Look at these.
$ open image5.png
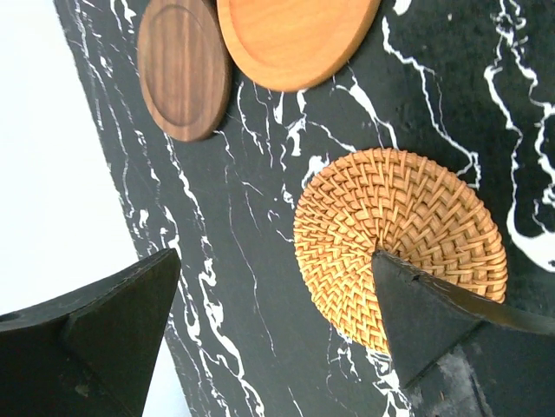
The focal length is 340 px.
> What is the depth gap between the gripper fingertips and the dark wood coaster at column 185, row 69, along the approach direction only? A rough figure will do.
115 mm
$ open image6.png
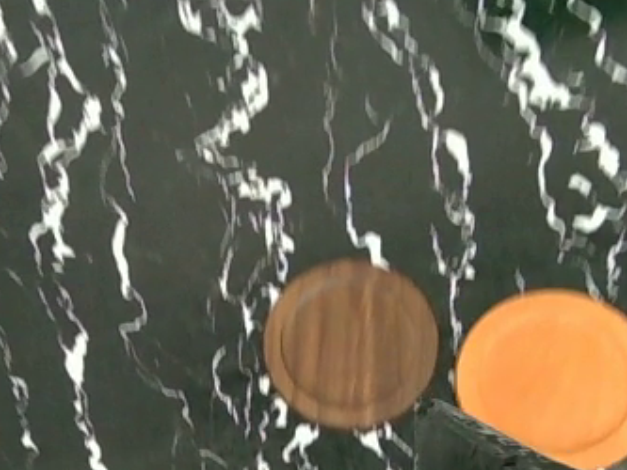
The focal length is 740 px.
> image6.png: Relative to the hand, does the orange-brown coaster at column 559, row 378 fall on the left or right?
Right
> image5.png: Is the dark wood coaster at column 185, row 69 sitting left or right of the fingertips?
Left
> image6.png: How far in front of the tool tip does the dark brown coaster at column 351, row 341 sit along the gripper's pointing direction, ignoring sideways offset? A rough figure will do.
158 mm
